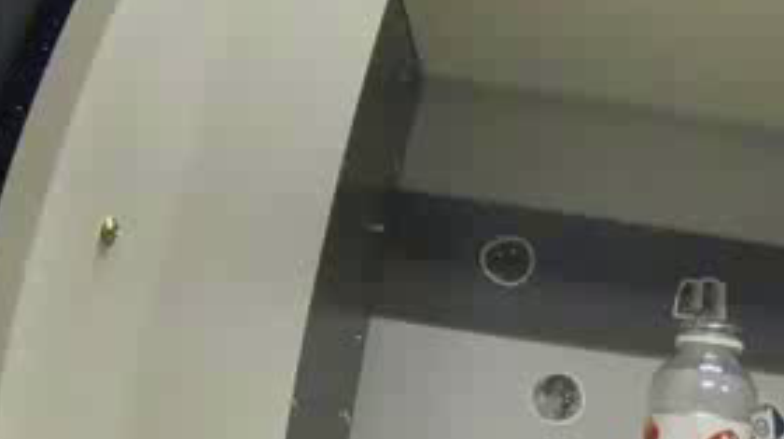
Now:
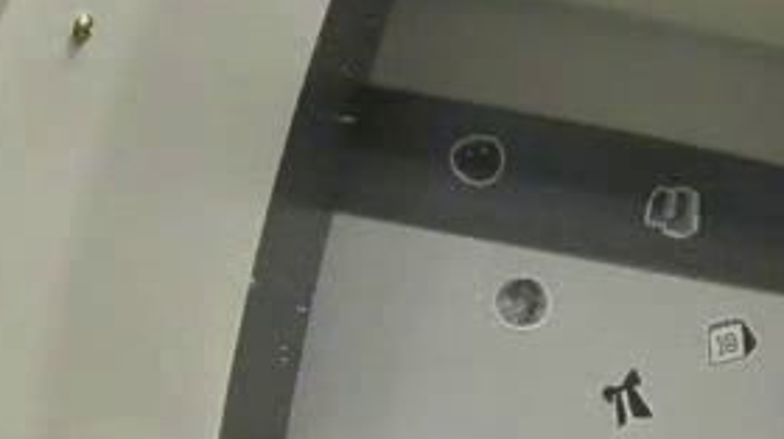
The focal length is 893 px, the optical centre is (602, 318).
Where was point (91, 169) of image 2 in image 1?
[130, 339]
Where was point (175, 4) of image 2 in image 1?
[196, 170]
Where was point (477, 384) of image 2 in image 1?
out of view
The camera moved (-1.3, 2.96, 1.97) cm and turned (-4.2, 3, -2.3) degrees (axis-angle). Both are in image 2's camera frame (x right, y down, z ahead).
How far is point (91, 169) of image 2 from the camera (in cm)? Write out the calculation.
Same point in image 1: (130, 339)
Lens distortion: too large to triangulate
Estimated depth ≈ 20.8 cm
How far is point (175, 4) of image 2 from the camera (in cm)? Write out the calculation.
Same point in image 1: (196, 170)
Lens distortion: too large to triangulate
Estimated depth ≈ 23.4 cm
